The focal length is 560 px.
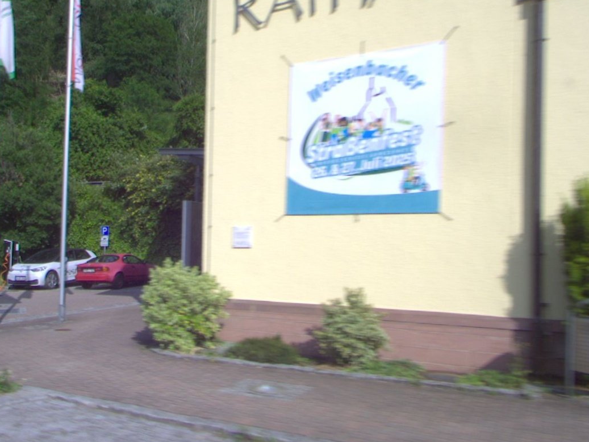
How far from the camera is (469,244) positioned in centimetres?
690

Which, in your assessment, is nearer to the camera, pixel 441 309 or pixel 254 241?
pixel 441 309

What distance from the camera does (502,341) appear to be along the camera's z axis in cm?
659

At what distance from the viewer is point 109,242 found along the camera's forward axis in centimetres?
2442

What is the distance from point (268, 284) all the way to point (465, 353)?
2.64 metres

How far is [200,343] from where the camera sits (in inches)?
313

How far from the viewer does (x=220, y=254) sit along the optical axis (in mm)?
8179

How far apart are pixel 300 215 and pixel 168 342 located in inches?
97.1

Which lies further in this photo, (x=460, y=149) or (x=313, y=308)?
(x=313, y=308)

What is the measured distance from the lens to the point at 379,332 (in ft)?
21.7

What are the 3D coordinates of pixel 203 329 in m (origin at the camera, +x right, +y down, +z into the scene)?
(-1.26, 1.43, 7.50)

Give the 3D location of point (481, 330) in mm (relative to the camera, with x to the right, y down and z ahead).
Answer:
(2105, 1210, 6694)

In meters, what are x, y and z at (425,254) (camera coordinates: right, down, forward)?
(1.56, 0.40, 7.09)

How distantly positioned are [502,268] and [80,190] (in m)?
23.6

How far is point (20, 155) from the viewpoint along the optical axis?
22.6 metres

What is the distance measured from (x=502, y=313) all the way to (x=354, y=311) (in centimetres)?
164

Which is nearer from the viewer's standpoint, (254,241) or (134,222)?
(254,241)

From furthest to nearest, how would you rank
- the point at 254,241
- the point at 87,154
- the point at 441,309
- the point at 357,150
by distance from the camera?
the point at 87,154, the point at 254,241, the point at 357,150, the point at 441,309

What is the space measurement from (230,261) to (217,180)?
1.20 m

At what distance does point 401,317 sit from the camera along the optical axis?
7.06 m

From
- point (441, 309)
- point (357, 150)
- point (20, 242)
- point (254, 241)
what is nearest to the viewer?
point (441, 309)

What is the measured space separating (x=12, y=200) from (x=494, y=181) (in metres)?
20.5

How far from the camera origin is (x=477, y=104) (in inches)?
275
